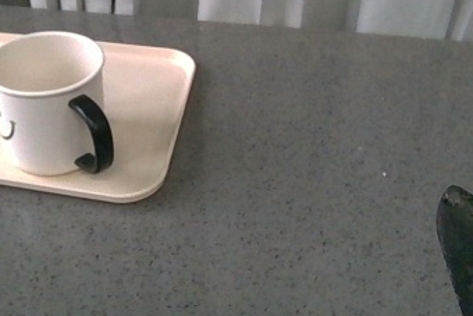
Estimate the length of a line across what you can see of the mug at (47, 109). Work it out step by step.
Physical size ≈ 12.0 cm
Edges: (40, 32), (54, 175)
Apparent size = √((54 - 40)² + (175 - 32)²) = 144 px
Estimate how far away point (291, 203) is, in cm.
42.3
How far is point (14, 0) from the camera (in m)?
0.747
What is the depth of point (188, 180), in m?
0.446
